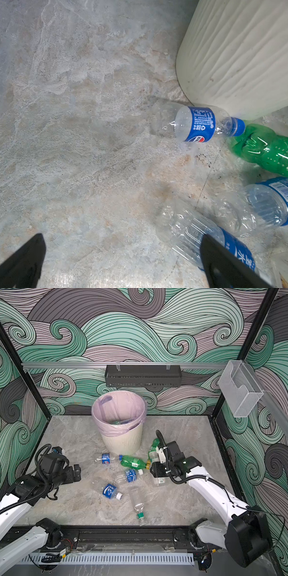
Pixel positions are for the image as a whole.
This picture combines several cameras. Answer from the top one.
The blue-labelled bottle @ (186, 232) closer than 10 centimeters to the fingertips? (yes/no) no
